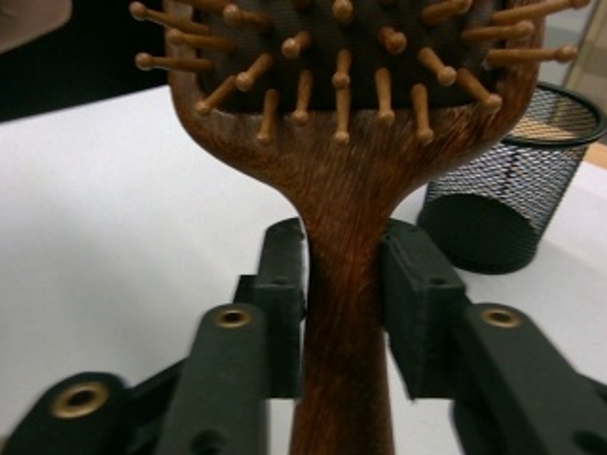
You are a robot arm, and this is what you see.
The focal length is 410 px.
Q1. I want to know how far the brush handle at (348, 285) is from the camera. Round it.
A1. 3 inches

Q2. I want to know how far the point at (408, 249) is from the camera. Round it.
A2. 3 inches

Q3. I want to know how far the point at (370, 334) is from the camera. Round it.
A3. 3 inches

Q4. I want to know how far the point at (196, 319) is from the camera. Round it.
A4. 9 inches

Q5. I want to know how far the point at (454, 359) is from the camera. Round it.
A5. 3 inches

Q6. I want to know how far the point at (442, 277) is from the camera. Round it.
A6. 3 inches

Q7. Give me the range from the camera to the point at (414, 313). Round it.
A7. 3 inches

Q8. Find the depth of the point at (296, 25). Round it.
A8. 3 inches

